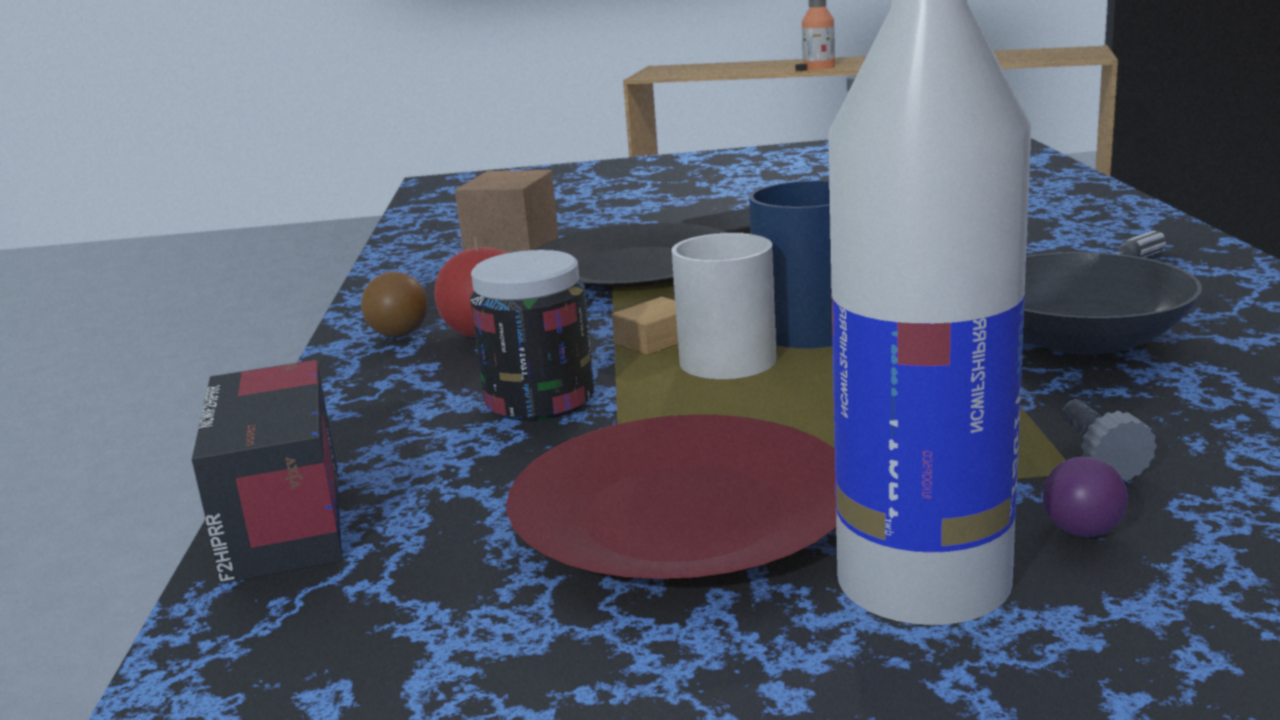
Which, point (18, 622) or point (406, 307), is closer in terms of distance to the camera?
point (406, 307)

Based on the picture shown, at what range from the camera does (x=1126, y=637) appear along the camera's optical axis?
554 millimetres

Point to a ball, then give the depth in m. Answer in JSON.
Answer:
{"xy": [1085, 496], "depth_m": 0.617}

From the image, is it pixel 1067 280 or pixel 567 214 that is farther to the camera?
pixel 567 214

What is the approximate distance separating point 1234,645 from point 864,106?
29.8 centimetres

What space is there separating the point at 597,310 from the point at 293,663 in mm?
529

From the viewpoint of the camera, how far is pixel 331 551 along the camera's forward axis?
67.3 centimetres

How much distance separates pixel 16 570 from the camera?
2.584m

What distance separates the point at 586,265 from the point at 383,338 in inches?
9.27

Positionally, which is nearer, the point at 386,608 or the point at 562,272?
the point at 386,608

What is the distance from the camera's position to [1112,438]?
26.88 inches

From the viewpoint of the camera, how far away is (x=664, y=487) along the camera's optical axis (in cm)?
72.2

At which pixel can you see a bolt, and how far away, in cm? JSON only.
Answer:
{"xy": [1113, 438], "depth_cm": 68.3}

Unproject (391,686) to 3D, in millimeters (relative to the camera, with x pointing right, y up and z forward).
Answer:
(-118, -155, 563)

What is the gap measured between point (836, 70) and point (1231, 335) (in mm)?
1198

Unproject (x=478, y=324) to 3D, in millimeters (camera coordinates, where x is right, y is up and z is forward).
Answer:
(-113, 25, 829)

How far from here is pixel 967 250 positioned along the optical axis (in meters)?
0.509

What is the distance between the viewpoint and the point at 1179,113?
270.0 centimetres

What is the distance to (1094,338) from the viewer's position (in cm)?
83.8
